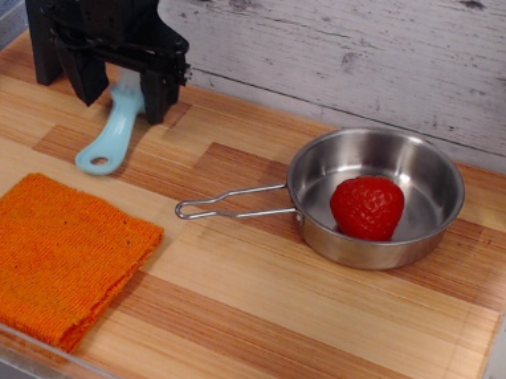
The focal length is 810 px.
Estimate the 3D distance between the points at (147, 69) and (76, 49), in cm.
5.4
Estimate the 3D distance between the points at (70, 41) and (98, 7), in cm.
4.7
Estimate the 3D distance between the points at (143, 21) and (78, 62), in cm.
5.5
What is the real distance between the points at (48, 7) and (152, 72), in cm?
8.4
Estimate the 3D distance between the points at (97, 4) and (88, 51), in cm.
5.3
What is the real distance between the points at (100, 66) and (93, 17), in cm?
6.9
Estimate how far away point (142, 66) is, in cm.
50.8
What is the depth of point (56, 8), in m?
0.513
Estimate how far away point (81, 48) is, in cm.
52.1
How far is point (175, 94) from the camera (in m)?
0.537
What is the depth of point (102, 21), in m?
0.483
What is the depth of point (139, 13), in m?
0.494
